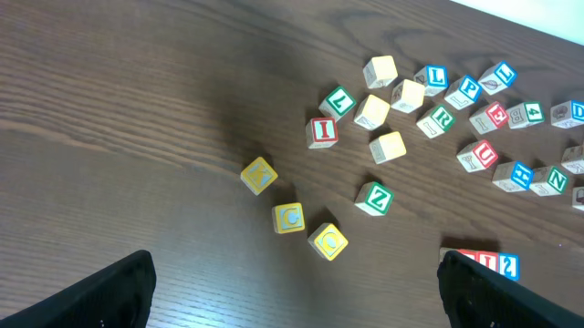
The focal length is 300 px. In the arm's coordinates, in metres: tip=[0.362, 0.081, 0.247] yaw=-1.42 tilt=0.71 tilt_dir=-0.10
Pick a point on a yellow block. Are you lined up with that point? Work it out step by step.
Yellow block: at (286, 214)
Where the gripper would land if lowered straight down: (247, 242)
Error right in the image ≈ 0.040 m
Error up in the image ≈ 0.030 m
Image right, in the arm's axes = (cos(yaw), sin(yaw)) = (cos(-1.42), sin(-1.42)) = (0.150, -0.989)
Image up, in the arm's axes = (-sin(yaw), cos(yaw)) = (0.989, 0.150)
Move = error right * image right + error up * image up = 0.040 * (0.150, -0.989) + 0.030 * (0.989, 0.150) = (0.036, -0.035) m
New position = tip + move = (0.362, 0.081) + (0.036, -0.035) = (0.398, 0.046) m
Distance to move = sqrt(0.036^2 + (-0.035)^2) = 0.050 m
Lined up (within 0.02 m)? 0.050 >= 0.02, so no
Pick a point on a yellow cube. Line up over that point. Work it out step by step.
Yellow cube: at (258, 176)
Where the gripper would land if lowered straight down: (247, 242)
Error right in the image ≈ 0.008 m
Error up in the image ≈ 0.071 m
Image right, in the arm's axes = (cos(yaw), sin(yaw)) = (cos(-1.42), sin(-1.42)) = (0.150, -0.989)
Image up, in the arm's axes = (-sin(yaw), cos(yaw)) = (0.989, 0.150)
Move = error right * image right + error up * image up = 0.008 * (0.150, -0.989) + 0.071 * (0.989, 0.150) = (0.071, 0.003) m
New position = tip + move = (0.362, 0.081) + (0.071, 0.003) = (0.433, 0.084) m
Distance to move = sqrt(0.071^2 + 0.003^2) = 0.071 m
Lined up to begin with (within 0.02 m)? 0.071 >= 0.02, so no
